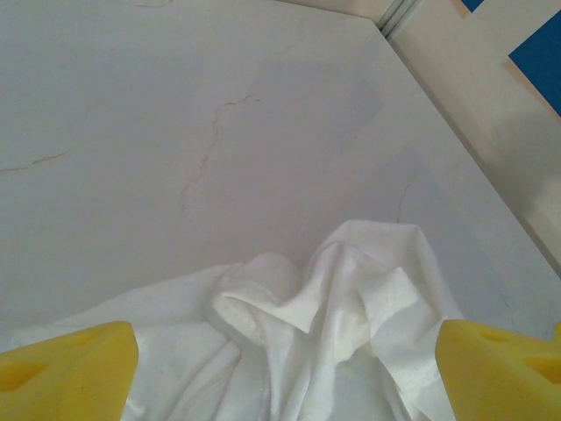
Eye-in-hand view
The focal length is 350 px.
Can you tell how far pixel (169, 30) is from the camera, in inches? 16.7 inches
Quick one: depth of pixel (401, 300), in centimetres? 21.5 centimetres
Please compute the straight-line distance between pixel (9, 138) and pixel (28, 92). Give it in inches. 2.1 inches
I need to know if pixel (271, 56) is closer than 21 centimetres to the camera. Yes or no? No
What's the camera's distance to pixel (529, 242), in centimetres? 57.0 centimetres
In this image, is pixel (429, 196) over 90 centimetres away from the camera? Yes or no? No
